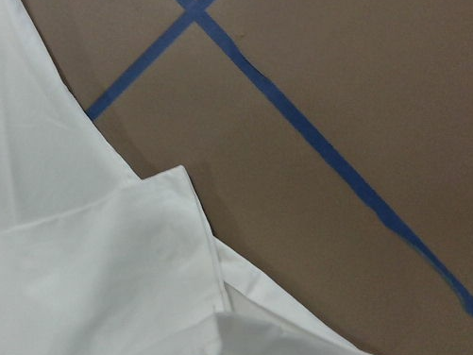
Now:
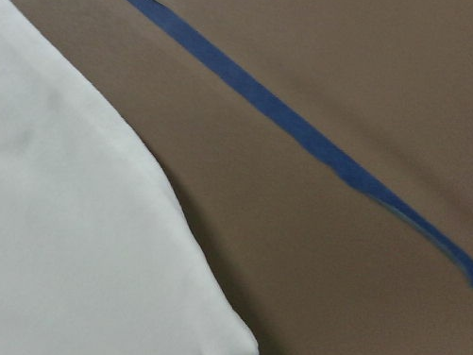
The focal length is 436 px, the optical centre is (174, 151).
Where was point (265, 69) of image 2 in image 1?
[335, 133]
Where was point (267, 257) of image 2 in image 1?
[318, 265]
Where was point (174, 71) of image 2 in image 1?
[268, 125]
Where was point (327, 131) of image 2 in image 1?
[374, 184]
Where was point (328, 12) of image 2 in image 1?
[387, 99]
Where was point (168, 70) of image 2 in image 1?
[264, 124]
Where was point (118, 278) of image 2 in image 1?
[212, 263]
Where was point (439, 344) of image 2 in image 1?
[433, 344]
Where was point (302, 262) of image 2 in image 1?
[343, 273]
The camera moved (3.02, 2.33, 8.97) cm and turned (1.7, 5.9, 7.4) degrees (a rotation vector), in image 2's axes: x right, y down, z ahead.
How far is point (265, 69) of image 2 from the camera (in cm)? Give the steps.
Match in image 1: (335, 133)
Lens distortion: small
Corrected for the turn = (335, 133) rotated by (-1.7, -5.9, -7.4) degrees = (283, 129)
Parallax in y = 129 − 69 = 60 px
Pixels from centre = 129 − 151 = -22 px
Depth = (focal length × move down − pixels from centre × move ahead) ÷ parallax = (436 × 2.33 − (-22) × 8.97) ÷ 60 = (1015.88 − (-197.34)) ÷ 60 = 1213.22 ÷ 60 = 20.2 cm
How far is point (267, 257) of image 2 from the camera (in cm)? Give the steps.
Match in image 1: (318, 265)
Lens distortion: small
Corrected for the turn = (318, 265) rotated by (-1.7, -5.9, -7.4) degrees = (284, 259)
Parallax in x = 284 − 267 = 17 px
Pixels from centre = 284 − 174 = 110 px
Depth = (focal length × move right − pixels from centre × move ahead) ÷ parallax = (436 × 3.02 − 110 × 8.97) ÷ 17 = (1316.72 − 986.7) ÷ 17 = 330.02 ÷ 17 = 19.4 cm
